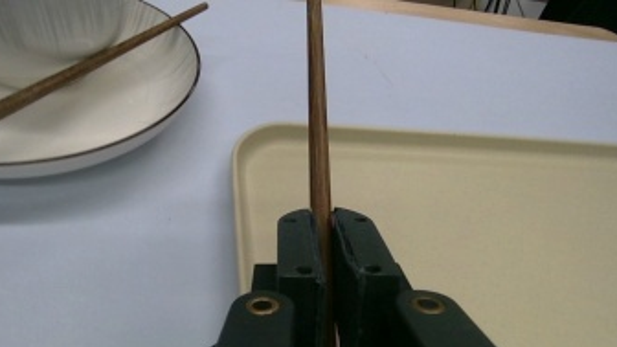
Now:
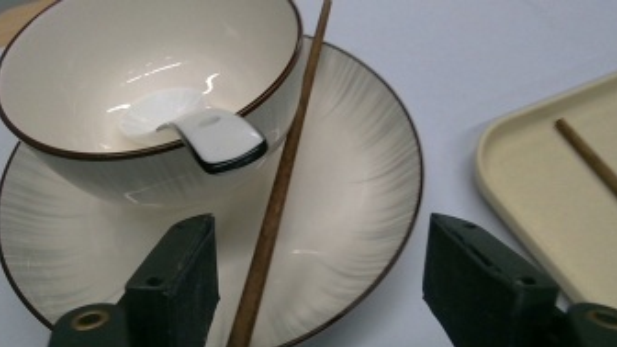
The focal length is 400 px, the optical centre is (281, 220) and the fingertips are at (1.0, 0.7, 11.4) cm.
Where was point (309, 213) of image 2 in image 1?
[88, 127]
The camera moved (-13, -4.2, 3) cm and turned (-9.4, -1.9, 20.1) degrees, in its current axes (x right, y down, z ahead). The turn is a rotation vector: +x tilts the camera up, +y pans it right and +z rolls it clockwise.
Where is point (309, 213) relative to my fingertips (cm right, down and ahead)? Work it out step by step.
Same point in image 1: (88, 127)
Lens distortion: small
Corrected for the turn = (88, 127) rotated by (9.4, 1.9, -20.1) degrees = (65, 131)
Disparity in x = 65 - 309 = -244 px
Pixels from centre = 65 - 281 = -216 px
Depth = (focal length * move right - pixels from centre * move ahead) / disparity = (400 * (-13) - (-216) * 3) / (-244) = (-5200 - (-648)) / (-244) = -4552 / (-244) = 18.7 cm
Right of the camera = (x - centre x) * depth / focal length = (309 - 281) * 18.7 / 400 = 1.3 cm
Down from the camera = (y - centre y) * depth / focal length = (213 - 220) * 18.7 / 400 = -0.3 cm
From the fingertips = (right, down, depth) - fingertips = (1.3, -0.3, 18.7) - (1.0, 0.7, 11.4) = (0.3, -1.0, 7.3) cm
Between the fingers? no
